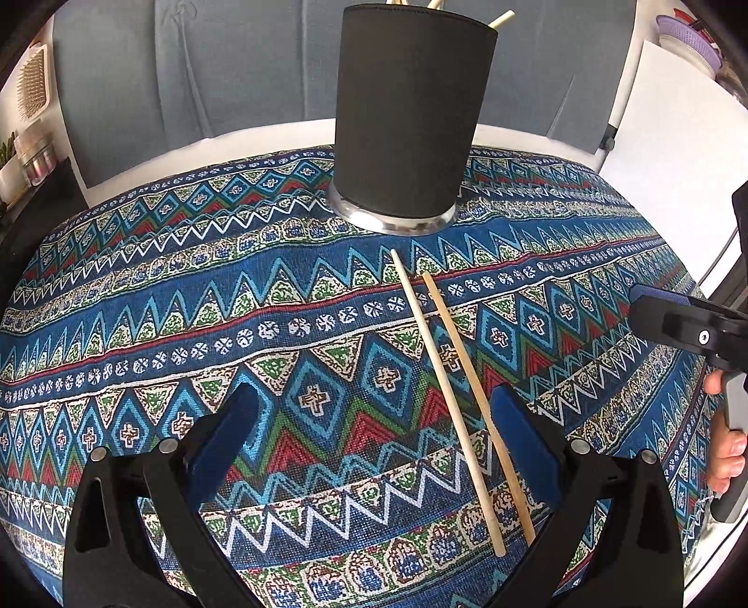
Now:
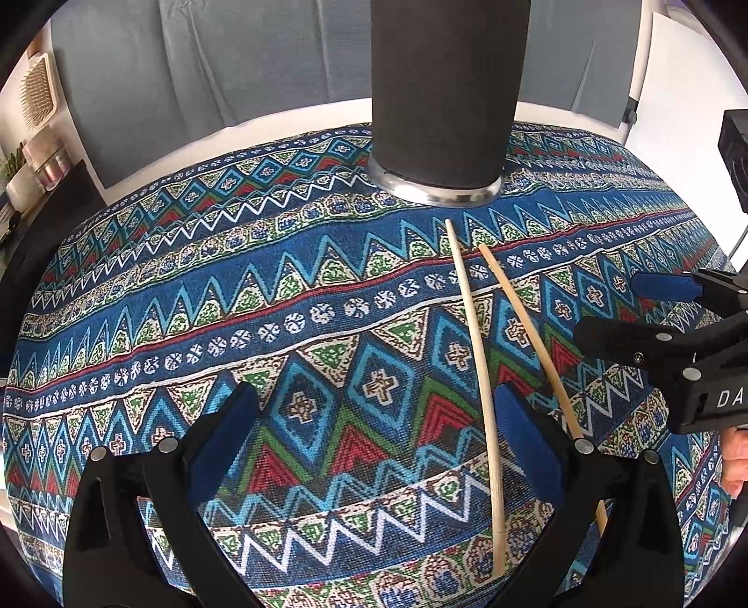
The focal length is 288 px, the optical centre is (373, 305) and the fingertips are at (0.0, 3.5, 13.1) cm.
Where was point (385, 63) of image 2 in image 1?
[347, 96]
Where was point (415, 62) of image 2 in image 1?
[373, 96]
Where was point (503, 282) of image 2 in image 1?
[441, 309]
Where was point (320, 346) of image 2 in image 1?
[263, 359]
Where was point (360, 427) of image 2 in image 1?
[294, 433]
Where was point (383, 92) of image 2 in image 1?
[342, 122]
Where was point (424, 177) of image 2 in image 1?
[377, 206]
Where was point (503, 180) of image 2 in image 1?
[458, 208]
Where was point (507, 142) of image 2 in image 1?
[466, 171]
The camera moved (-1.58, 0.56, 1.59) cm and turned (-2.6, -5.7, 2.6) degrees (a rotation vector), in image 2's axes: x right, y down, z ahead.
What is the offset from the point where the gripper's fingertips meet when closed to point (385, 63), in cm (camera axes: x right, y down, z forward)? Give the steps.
In image 1: (347, 96)
Lens distortion: too large to triangulate
Depth by eye ≈ 13.3 cm
Right of the camera ≈ 0.8 cm
Down from the camera ≈ -15.2 cm
From the fingertips = (right, down, depth) − fingertips = (0.8, -15.2, 13.3) − (0.0, 3.5, 13.1) = (0.8, -18.7, 0.2) cm
Between the fingers? no
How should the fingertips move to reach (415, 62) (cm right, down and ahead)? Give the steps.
In image 1: (373, 96)
Lens distortion: too large to triangulate
Depth by eye ≈ 12.1 cm
Right of the camera ≈ 2.4 cm
Down from the camera ≈ -14.1 cm
From the fingertips = (right, down, depth) − fingertips = (2.4, -14.1, 12.1) − (0.0, 3.5, 13.1) = (2.4, -17.6, -1.0) cm
Between the fingers? no
